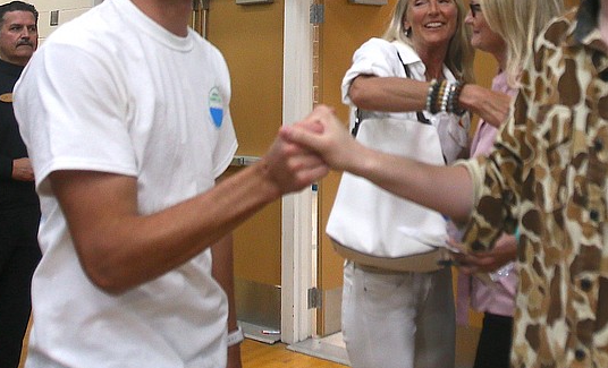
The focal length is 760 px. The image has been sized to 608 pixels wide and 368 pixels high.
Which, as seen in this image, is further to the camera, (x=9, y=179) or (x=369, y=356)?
(x=9, y=179)

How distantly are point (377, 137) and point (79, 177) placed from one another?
105cm

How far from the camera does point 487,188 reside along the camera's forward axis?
40.1 inches

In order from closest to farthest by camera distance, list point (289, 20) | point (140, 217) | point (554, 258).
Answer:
point (554, 258), point (140, 217), point (289, 20)

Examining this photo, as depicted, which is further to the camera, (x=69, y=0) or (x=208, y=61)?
(x=69, y=0)

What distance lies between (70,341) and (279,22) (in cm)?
343

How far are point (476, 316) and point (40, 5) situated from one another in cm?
399

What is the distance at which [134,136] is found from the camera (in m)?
1.23

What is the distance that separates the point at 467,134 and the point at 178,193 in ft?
3.60

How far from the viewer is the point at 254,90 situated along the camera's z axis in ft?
15.2

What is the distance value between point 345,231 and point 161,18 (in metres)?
0.87

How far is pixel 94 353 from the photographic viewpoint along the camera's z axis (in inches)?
49.0

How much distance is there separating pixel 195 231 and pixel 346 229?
95cm

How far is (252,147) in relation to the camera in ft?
15.3

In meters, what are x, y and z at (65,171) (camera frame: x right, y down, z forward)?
(-0.33, -0.02, 1.17)

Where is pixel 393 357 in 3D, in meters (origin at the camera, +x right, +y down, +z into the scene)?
(0.24, 0.46, 2.02)

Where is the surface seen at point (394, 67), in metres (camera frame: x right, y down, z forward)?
(0.25, -0.32, 2.06)

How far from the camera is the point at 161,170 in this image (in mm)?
1287

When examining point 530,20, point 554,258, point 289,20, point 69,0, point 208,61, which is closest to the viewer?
point 554,258

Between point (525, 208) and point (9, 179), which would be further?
point (9, 179)

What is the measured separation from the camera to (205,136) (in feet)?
4.55

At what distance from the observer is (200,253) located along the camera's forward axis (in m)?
1.19

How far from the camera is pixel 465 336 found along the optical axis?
3.69 metres
